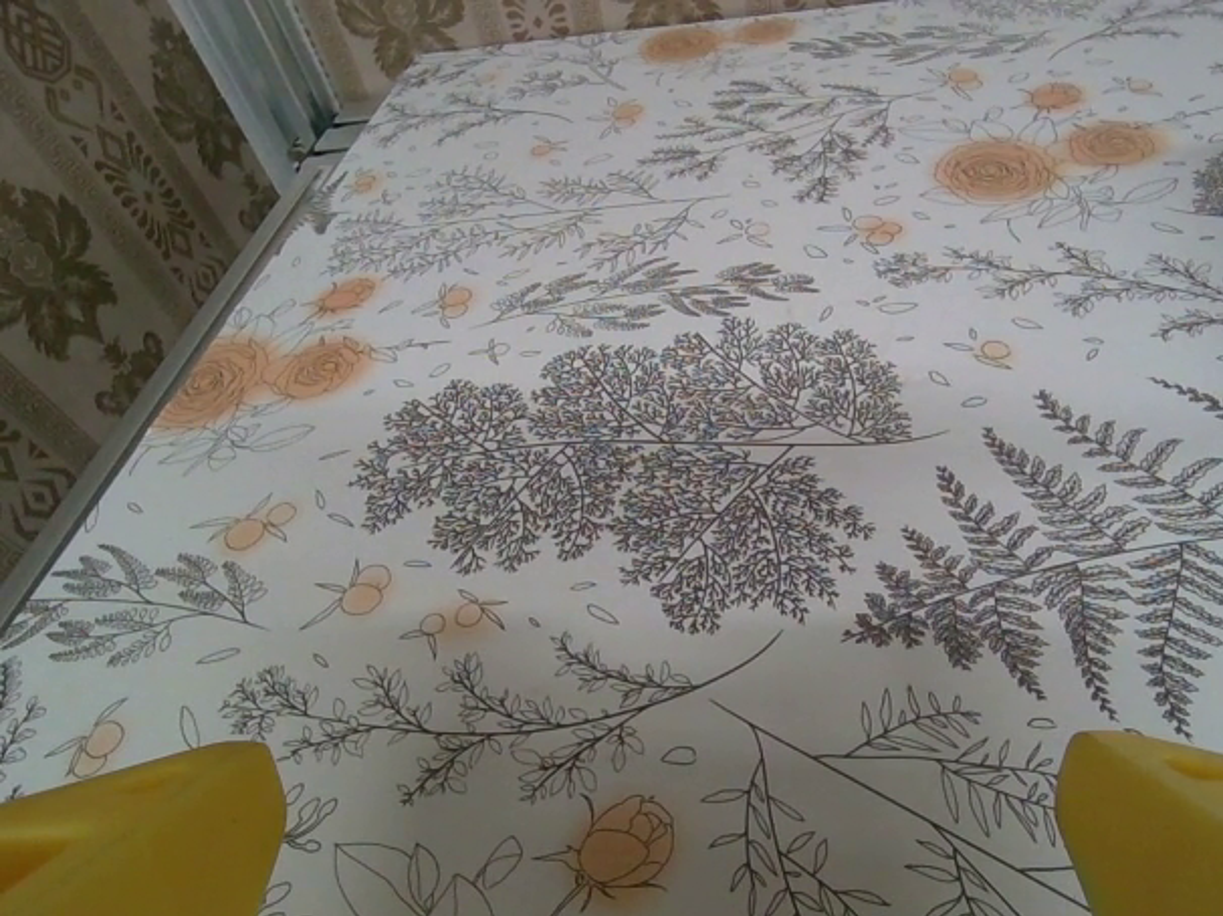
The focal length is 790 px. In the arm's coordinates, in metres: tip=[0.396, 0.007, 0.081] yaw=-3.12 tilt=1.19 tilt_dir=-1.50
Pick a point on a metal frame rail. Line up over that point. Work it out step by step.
Metal frame rail: pixel (243, 61)
Where the gripper would land: (719, 913)
Error right in the image ≈ -0.215 m
Error up in the image ≈ 0.392 m
Image right, in the arm's axes = (cos(yaw), sin(yaw)) = (cos(-3.12), sin(-3.12)) = (-1.000, -0.022)
Image up, in the arm's axes = (-sin(yaw), cos(yaw)) = (0.022, -1.000)
Move = error right * image right + error up * image up = -0.215 * (-1.000, -0.022) + 0.392 * (0.022, -1.000) = (0.224, -0.387) m
Goal = tip + move = (0.396, 0.007) + (0.224, -0.387) = (0.620, -0.380) m
Distance to move = sqrt(0.224^2 + (-0.387)^2) = 0.447 m
Lined up already (within 0.02 m)? 0.447 >= 0.02, so no
